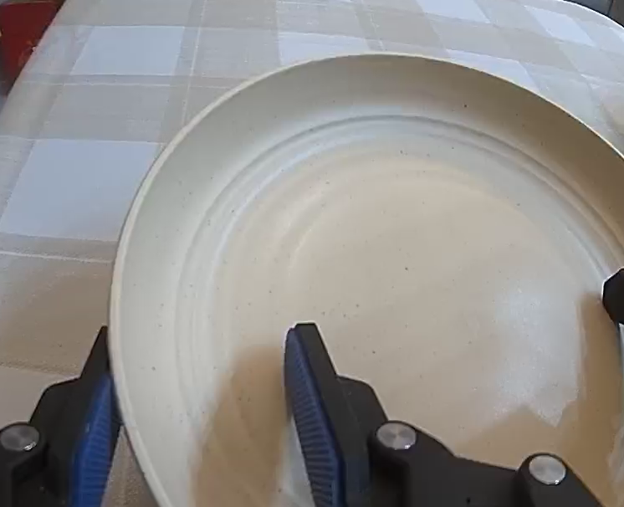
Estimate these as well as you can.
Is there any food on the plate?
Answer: No, it's empty.
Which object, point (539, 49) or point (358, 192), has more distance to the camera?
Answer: point (539, 49)
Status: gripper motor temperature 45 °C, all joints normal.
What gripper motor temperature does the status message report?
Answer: 45 °C
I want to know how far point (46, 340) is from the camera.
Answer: about 193 mm
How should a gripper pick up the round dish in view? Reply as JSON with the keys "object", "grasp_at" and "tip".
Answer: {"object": "plate", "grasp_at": "rim", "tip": "Close the jaws gently on either side of the rim and keep it level while lifting."}
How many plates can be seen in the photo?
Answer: There is one plate.
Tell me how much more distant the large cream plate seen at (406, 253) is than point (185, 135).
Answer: about 24 mm
